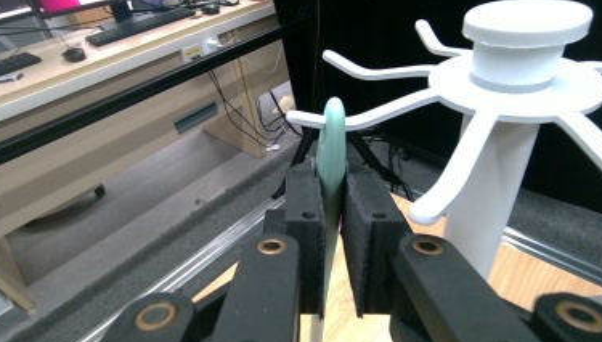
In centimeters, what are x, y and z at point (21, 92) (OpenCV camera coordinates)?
(-83.7, -23.6, 101.8)

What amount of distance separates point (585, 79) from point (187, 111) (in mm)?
1489

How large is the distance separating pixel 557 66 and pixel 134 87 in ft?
3.408

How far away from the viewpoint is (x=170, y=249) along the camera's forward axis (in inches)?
55.46

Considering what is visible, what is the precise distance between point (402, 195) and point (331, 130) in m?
1.519

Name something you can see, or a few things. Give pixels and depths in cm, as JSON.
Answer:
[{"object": "green handle", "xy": [331, 151], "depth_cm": 9.3}]

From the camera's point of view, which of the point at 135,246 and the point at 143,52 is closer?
the point at 143,52

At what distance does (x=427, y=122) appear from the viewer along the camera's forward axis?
144.6 cm

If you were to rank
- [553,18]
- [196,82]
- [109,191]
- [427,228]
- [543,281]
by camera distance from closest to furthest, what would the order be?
[553,18] → [543,281] → [427,228] → [196,82] → [109,191]

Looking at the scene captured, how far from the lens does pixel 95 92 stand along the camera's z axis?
115.5 centimetres

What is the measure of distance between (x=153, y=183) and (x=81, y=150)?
1.936 ft

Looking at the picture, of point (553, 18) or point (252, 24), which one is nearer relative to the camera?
point (553, 18)

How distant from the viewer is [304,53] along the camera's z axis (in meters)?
1.400

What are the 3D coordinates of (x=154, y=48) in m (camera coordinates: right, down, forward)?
(-0.523, -0.437, 1.232)

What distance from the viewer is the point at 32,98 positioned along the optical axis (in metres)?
1.023

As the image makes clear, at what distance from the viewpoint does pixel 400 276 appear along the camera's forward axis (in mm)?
70

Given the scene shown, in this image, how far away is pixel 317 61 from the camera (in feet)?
4.449

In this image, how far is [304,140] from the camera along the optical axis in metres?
1.542
